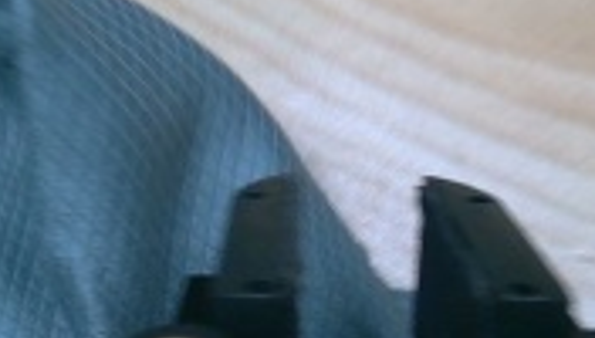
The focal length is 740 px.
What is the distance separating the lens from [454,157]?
0.485 feet

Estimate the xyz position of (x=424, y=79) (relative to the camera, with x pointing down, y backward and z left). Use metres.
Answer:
(-0.019, -0.159, -0.027)

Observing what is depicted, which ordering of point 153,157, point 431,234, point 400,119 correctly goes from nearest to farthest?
point 431,234 → point 153,157 → point 400,119

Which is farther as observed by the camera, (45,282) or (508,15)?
(508,15)

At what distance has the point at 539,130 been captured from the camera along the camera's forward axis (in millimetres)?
150

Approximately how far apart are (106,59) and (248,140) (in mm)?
29

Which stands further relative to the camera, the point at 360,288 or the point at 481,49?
the point at 481,49

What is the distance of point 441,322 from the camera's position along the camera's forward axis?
0.086 meters

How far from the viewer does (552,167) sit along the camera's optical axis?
145mm

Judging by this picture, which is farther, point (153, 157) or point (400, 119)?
point (400, 119)

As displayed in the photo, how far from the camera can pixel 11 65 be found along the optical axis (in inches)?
5.94

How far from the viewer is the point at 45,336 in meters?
0.117

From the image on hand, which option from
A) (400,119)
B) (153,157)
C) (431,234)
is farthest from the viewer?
(400,119)

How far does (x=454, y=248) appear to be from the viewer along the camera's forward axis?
8.4 centimetres

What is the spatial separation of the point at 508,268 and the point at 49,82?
8.2cm

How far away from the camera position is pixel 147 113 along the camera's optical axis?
12.1cm

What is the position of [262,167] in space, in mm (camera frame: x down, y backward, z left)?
(0, -120, 6)

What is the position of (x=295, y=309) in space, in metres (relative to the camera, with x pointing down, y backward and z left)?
(0.014, -0.075, 0.000)

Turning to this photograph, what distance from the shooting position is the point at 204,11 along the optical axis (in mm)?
175

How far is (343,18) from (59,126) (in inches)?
3.00

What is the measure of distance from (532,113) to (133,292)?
0.297 feet

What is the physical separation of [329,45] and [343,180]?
0.117 feet
